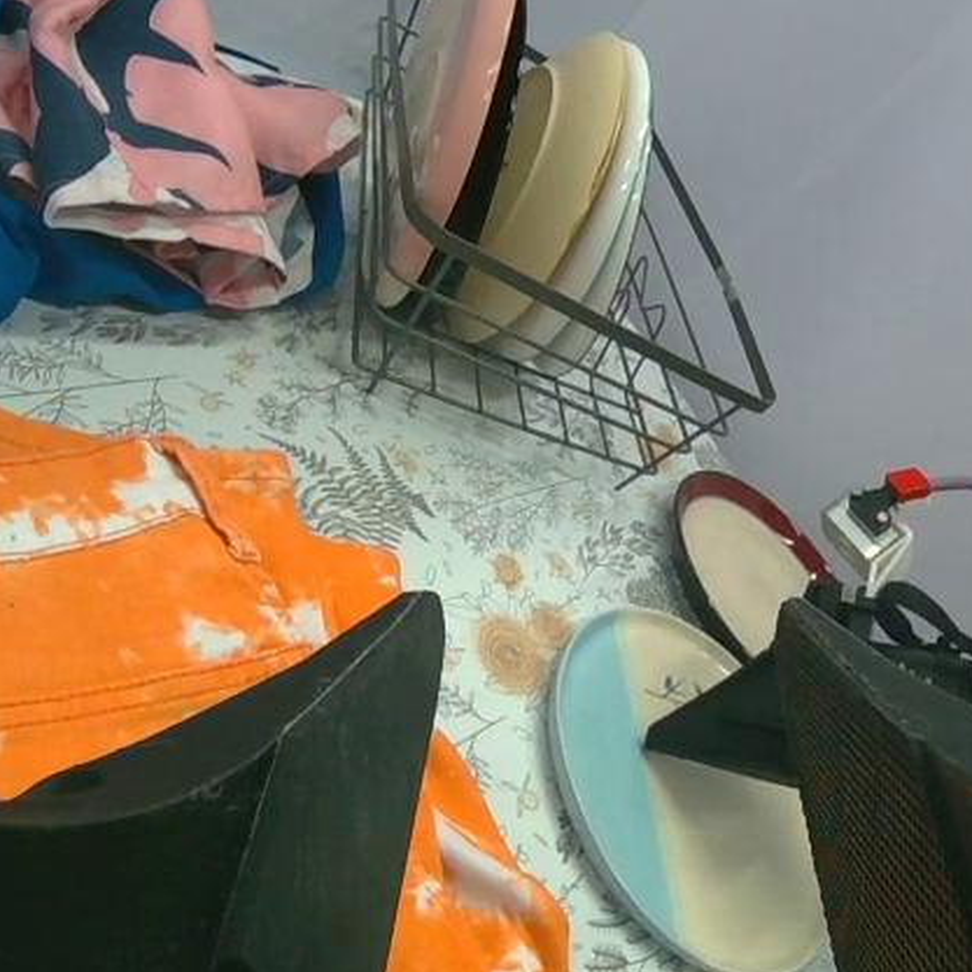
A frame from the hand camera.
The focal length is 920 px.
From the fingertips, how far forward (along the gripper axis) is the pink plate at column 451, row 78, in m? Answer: ~0.351 m
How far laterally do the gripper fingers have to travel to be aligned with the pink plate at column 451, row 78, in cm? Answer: left 7.7 cm
